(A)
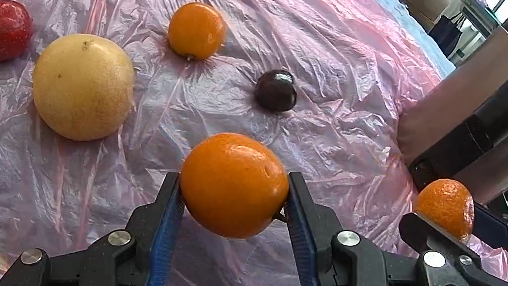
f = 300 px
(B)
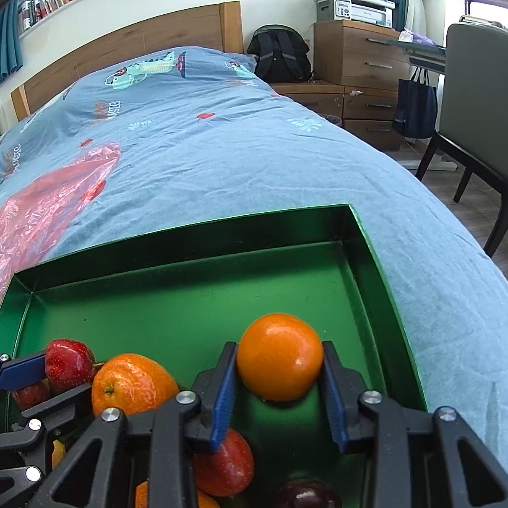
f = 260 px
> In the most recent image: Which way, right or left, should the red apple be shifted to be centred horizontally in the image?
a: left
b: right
b
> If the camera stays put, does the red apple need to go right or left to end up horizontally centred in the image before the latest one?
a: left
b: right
b
